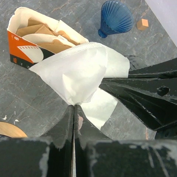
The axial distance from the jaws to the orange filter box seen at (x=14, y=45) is 16.9 cm.
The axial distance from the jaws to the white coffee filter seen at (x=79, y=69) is 2.7 cm.
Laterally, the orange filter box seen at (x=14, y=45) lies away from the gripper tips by 11.2 cm to the left.
